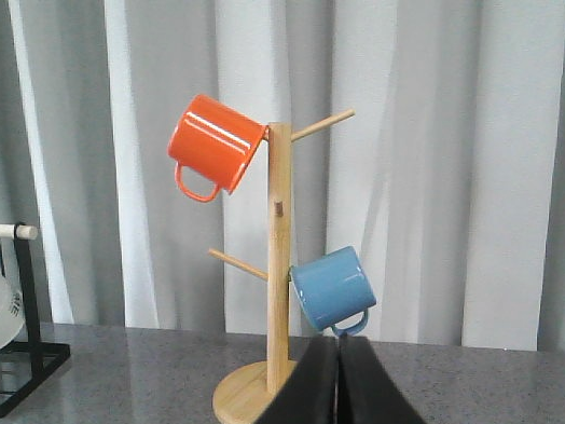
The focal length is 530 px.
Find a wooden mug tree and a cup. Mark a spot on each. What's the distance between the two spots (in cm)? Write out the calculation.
Wooden mug tree: at (248, 388), depth ≈ 57.0 cm
Cup: at (215, 140), depth ≈ 45.6 cm
Offset across the image ≈ 24.3 cm
Depth offset = 57.0 − 45.6 = 11.4 cm
Total distance = √(offset across the image² + depth offset²) = √(24.3² + 11.4²) = 26.8 cm
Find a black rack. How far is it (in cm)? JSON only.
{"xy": [23, 364], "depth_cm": 60.2}
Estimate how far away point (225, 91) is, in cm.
61.7
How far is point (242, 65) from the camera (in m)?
0.60
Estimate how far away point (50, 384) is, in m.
0.57
